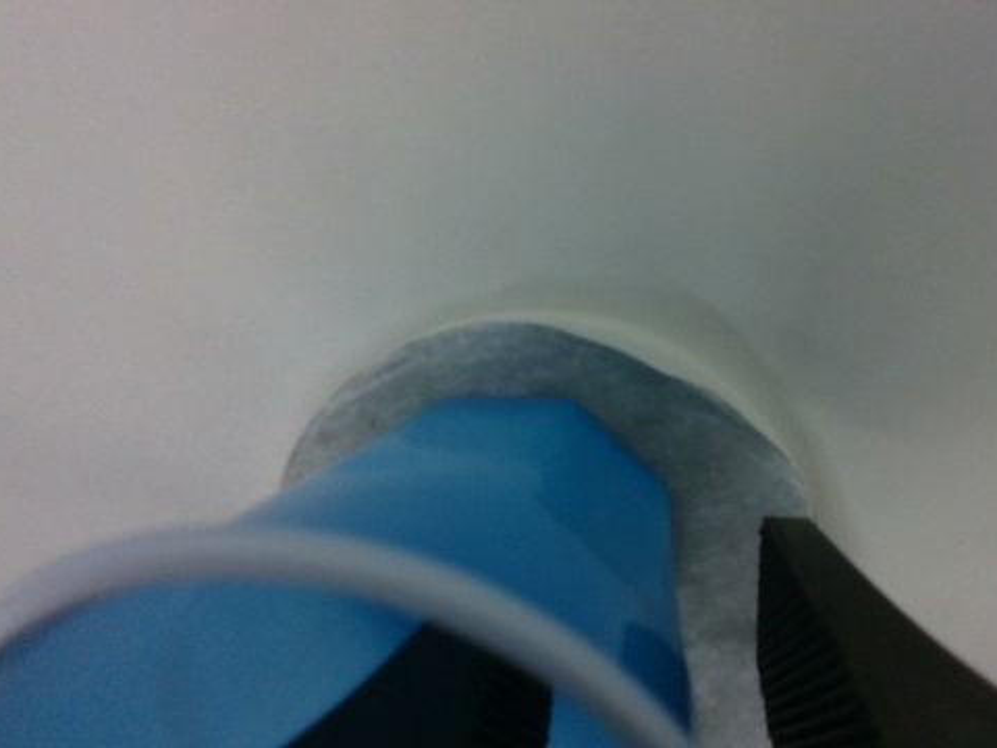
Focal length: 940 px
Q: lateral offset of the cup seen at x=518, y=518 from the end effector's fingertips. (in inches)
0.8 in to the left
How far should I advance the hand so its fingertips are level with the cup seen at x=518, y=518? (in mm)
10 mm
